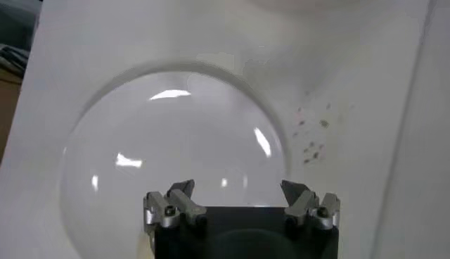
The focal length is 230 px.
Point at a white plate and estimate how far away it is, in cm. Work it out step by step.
Location: (174, 129)
Opposite edges: (61, 194), (270, 121)
Apparent size = √((270 - 61)² + (194 - 121)²) = 221 px
Real size ≈ 31.5 cm
Distance = focal length · real size / apparent size = 230 · 31.5 / 221 = 32.8 cm
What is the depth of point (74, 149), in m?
0.31
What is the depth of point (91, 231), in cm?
32.6
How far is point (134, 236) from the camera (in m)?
0.34
